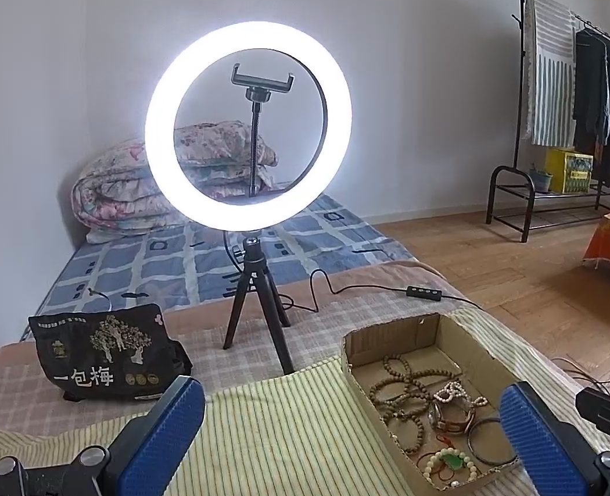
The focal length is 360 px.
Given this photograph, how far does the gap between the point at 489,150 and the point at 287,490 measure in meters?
2.280

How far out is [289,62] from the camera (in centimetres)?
39.1

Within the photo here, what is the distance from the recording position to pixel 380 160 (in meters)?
1.883

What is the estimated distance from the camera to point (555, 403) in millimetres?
366

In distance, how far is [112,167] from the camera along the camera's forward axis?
1044 millimetres

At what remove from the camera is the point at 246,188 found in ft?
4.158

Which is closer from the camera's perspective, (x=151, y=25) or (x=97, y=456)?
(x=97, y=456)

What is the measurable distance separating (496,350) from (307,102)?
4.955ft

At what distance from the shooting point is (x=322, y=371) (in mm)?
495

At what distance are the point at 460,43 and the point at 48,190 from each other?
2136 millimetres

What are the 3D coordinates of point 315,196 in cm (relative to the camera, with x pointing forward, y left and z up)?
(47.5, -1.3, 6.9)

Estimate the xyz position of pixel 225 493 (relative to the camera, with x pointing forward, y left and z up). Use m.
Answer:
(0.313, 0.095, -0.260)

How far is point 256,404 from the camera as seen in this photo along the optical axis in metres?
0.438

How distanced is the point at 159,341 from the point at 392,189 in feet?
5.719

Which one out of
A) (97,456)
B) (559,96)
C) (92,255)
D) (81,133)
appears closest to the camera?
(97,456)

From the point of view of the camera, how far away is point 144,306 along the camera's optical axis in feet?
1.362

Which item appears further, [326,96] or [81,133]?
[81,133]

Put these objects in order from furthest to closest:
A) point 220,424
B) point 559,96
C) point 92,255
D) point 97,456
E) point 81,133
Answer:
point 559,96 → point 81,133 → point 92,255 → point 220,424 → point 97,456

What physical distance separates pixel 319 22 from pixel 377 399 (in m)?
1.692

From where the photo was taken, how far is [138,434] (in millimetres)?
79

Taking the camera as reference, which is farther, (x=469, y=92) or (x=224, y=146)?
(x=469, y=92)

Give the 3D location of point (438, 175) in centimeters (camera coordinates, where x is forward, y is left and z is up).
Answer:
(201.3, -79.1, 44.9)

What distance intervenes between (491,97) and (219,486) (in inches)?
92.55
